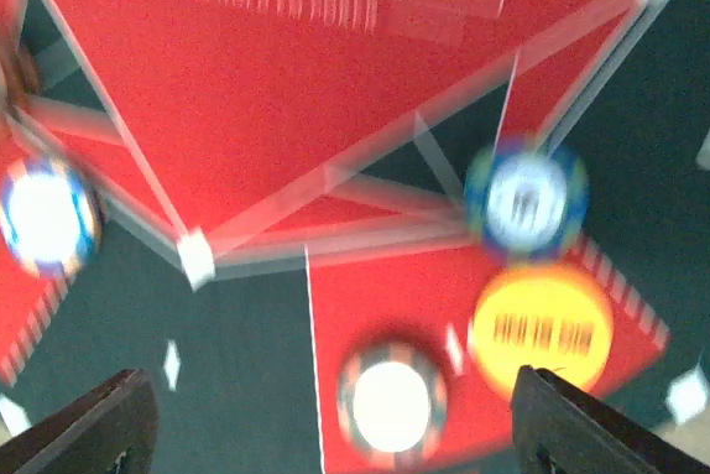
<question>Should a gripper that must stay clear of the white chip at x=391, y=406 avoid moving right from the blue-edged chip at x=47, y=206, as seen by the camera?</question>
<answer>yes</answer>
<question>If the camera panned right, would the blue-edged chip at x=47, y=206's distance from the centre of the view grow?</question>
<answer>yes</answer>
